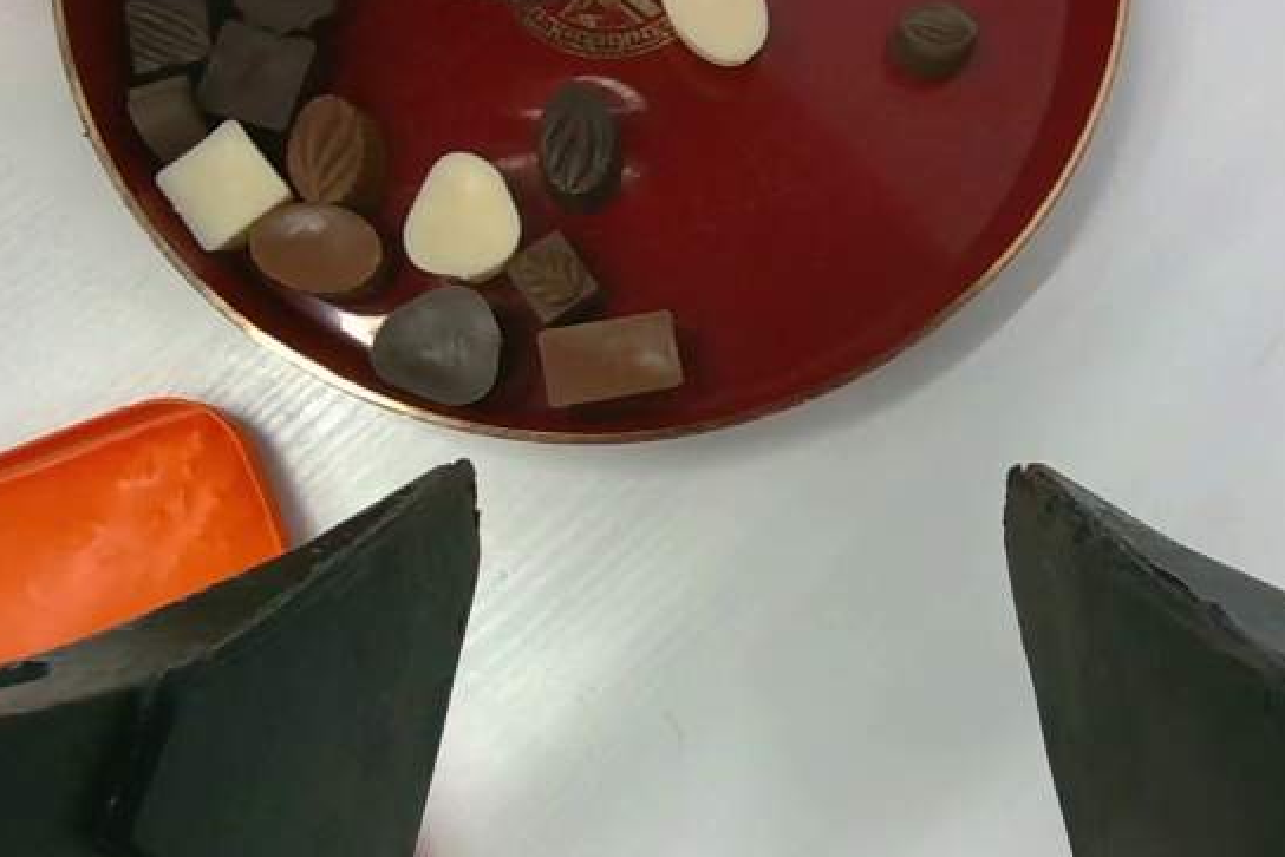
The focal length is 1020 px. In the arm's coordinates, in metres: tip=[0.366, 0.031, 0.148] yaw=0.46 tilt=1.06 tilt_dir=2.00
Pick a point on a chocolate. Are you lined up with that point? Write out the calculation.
Chocolate: pixel (336, 154)
Spot straight below the gripper: (713, 512)
Error right in the image ≈ -0.105 m
Error up in the image ≈ 0.097 m
Image right, in the arm's axes = (cos(yaw), sin(yaw)) = (cos(0.46), sin(0.46)) = (0.896, 0.444)
Image up, in the arm's axes = (-sin(yaw), cos(yaw)) = (-0.444, 0.896)
Move = error right * image right + error up * image up = -0.105 * (0.896, 0.444) + 0.097 * (-0.444, 0.896) = (-0.137, 0.040) m
New position = tip + move = (0.366, 0.031) + (-0.137, 0.040) = (0.229, 0.071) m
Length of the move = sqrt((-0.137)^2 + 0.040^2) = 0.143 m
Lined up (within 0.02 m)? 0.143 >= 0.02, so no
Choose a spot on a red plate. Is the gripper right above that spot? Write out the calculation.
Red plate: pixel (1040, 154)
Spot straight below the gripper: (713, 512)
Error right in the image ≈ 0.093 m
Error up in the image ≈ 0.102 m
Image right, in the arm's axes = (cos(yaw), sin(yaw)) = (cos(0.46), sin(0.46)) = (0.896, 0.444)
Image up, in the arm's axes = (-sin(yaw), cos(yaw)) = (-0.444, 0.896)
Move = error right * image right + error up * image up = 0.093 * (0.896, 0.444) + 0.102 * (-0.444, 0.896) = (0.038, 0.133) m
New position = tip + move = (0.366, 0.031) + (0.038, 0.133) = (0.404, 0.164) m
Length of the move = sqrt(0.038^2 + 0.133^2) = 0.138 m
Lined up (within 0.02 m)? 0.138 >= 0.02, so no
